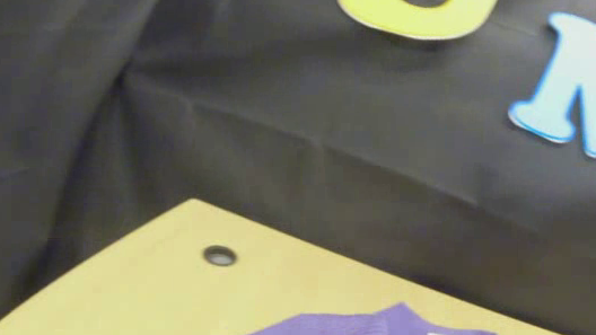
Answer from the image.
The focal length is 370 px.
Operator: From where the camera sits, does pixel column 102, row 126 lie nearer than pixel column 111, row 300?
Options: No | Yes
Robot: No
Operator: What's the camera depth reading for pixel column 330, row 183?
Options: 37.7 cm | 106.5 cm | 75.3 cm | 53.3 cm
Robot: 75.3 cm
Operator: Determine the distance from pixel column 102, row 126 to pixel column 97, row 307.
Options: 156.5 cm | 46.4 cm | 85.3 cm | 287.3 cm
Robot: 85.3 cm
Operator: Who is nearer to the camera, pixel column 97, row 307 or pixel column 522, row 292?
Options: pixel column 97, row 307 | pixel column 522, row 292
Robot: pixel column 97, row 307
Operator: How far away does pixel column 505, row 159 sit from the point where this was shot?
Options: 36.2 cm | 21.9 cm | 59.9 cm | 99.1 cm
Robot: 59.9 cm
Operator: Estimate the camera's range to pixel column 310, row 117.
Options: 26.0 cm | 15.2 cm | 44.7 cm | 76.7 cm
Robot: 76.7 cm
